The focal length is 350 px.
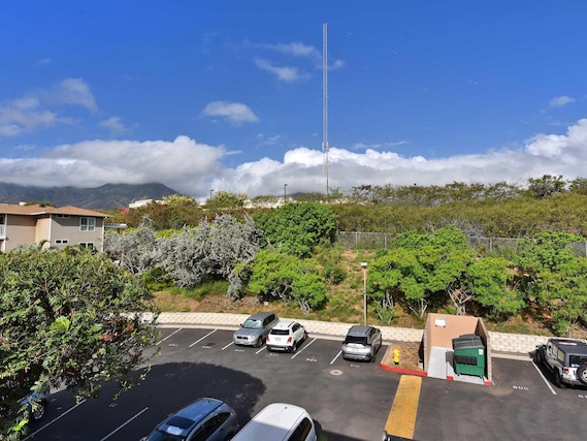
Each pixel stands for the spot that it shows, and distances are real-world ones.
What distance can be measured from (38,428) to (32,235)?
2716 cm

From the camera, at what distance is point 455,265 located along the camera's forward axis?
18.9 metres

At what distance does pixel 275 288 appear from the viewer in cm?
2348

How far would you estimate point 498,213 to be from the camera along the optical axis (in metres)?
33.1

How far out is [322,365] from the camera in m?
15.9

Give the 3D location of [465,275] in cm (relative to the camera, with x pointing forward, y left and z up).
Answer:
(1917, -958, -305)

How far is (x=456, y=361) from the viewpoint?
1419 cm

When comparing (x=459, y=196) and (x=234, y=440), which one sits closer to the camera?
(x=234, y=440)

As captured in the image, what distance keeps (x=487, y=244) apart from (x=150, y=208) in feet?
150

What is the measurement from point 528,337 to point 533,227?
1757cm

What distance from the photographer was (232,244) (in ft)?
91.0

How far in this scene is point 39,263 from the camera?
683cm

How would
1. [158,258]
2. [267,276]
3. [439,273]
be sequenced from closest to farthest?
[439,273] → [267,276] → [158,258]

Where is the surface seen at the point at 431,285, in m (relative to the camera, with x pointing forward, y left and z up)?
(19.21, -7.69, -3.62)

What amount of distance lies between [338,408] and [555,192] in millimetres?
45579

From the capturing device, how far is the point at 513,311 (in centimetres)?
1772

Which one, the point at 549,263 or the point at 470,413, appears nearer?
the point at 470,413

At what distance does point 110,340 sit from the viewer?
716 cm

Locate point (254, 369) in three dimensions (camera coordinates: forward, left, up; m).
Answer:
(15.40, 1.72, -6.56)

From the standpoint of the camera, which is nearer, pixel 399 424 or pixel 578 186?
pixel 399 424

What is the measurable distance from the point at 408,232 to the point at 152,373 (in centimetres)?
1968

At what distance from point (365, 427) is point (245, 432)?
4764mm

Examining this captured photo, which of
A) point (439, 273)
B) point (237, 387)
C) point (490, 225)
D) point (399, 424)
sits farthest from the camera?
point (490, 225)
